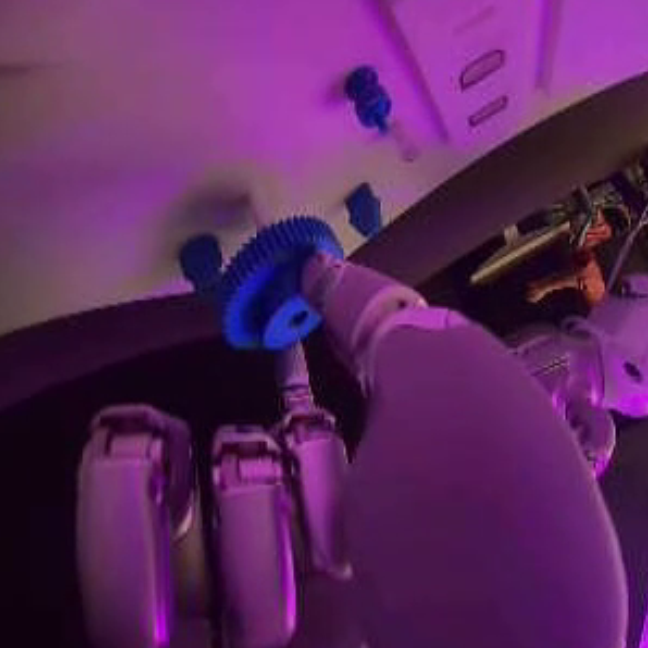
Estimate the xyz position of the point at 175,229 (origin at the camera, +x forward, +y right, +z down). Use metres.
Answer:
(0.129, -0.069, -0.037)

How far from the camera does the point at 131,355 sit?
22.1 cm

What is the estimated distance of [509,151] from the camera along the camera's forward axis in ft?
0.67

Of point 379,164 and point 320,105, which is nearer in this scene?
point 320,105

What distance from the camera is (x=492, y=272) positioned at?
146.9cm

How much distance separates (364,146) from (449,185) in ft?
0.41

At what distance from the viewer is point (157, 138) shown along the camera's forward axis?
0.09m

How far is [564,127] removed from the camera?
0.18 m

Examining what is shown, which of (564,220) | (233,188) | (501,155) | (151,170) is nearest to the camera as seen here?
(151,170)

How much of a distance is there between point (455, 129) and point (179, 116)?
0.14 metres

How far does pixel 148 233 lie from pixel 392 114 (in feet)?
0.39

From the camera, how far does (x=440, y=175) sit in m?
0.21

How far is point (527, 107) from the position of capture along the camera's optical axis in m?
0.14

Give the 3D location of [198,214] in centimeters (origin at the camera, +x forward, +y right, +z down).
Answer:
(13.0, -5.8, -4.2)

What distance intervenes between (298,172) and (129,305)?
12.2 cm

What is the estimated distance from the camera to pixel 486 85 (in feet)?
0.38

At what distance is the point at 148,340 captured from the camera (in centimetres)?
22.1

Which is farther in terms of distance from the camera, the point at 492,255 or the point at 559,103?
the point at 492,255

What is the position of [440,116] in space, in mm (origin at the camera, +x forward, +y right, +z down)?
(131, 55, -87)

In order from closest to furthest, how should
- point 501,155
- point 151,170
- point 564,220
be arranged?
1. point 151,170
2. point 501,155
3. point 564,220

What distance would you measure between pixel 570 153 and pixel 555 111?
0.436 ft

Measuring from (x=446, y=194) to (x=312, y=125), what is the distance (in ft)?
0.57

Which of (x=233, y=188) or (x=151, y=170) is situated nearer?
(x=151, y=170)
